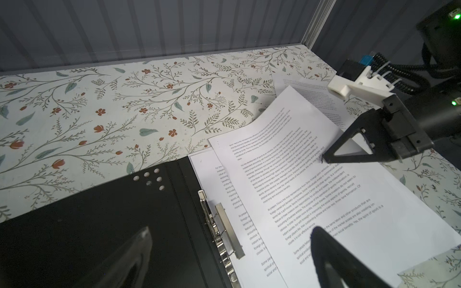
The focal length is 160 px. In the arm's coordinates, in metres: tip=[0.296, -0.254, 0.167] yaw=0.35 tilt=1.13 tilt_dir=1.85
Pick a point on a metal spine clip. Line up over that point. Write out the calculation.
Metal spine clip: pixel (210, 219)
Spot straight below the gripper: (211, 260)
Error right in the image ≈ -0.005 m
Error up in the image ≈ 0.044 m
Image right, in the arm's axes = (cos(yaw), sin(yaw)) = (cos(0.35), sin(0.35)) = (0.939, 0.343)
Image up, in the arm's axes = (-sin(yaw), cos(yaw)) = (-0.343, 0.939)
Move = error right × image right + error up × image up = -0.005 × (0.939, 0.343) + 0.044 × (-0.343, 0.939) = (-0.020, 0.040) m
Target = tip + move = (0.296, -0.254) + (-0.020, 0.040) = (0.276, -0.214) m
Length of the move = √((-0.020)² + 0.040²) = 0.045 m
Lined up to begin with (within 0.02 m)? 0.045 ≥ 0.02, so no
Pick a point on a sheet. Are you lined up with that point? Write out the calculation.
Sheet: pixel (296, 193)
Spot straight below the gripper: (211, 260)
Error right in the image ≈ 0.142 m
Error up in the image ≈ 0.091 m
Image right, in the arm's axes = (cos(yaw), sin(yaw)) = (cos(0.35), sin(0.35)) = (0.939, 0.343)
Image up, in the arm's axes = (-sin(yaw), cos(yaw)) = (-0.343, 0.939)
Move = error right × image right + error up × image up = 0.142 × (0.939, 0.343) + 0.091 × (-0.343, 0.939) = (0.102, 0.134) m
Target = tip + move = (0.296, -0.254) + (0.102, 0.134) = (0.398, -0.120) m
Length of the move = √(0.102² + 0.134²) = 0.168 m
Lined up (within 0.02 m)? 0.168 ≥ 0.02, so no
